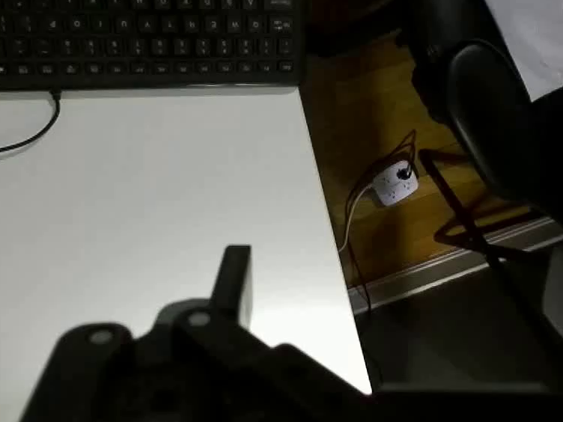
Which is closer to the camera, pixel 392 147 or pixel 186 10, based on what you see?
pixel 186 10

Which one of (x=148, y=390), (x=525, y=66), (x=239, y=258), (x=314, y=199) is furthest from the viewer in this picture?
(x=525, y=66)

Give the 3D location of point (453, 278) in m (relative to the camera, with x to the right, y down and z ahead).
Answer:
(0.494, 0.195, 1.568)

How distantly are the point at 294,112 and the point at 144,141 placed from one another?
147 mm

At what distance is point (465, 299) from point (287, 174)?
3.643 feet

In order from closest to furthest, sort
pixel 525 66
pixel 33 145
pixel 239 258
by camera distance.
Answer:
pixel 239 258 → pixel 33 145 → pixel 525 66

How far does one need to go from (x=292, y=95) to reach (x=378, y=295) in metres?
1.12

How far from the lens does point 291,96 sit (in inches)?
21.16

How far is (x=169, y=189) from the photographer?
0.53m

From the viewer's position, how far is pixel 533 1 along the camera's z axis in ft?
2.75

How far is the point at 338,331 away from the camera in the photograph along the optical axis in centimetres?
58.6

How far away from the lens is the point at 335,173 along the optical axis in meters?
1.39

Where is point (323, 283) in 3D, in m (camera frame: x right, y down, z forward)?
(0.044, 0.076, 0.574)

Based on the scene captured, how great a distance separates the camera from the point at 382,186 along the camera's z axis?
4.603 feet

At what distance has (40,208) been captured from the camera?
0.51 meters

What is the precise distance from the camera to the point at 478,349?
1385 mm

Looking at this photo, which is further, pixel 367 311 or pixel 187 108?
pixel 367 311

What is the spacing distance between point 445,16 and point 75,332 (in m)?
0.83

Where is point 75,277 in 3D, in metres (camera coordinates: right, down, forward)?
(-0.194, 0.063, 0.524)

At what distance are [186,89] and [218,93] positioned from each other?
3.0 cm

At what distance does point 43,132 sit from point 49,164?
0.099ft

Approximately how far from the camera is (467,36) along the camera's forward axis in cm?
82.6

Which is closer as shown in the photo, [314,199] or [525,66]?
[314,199]
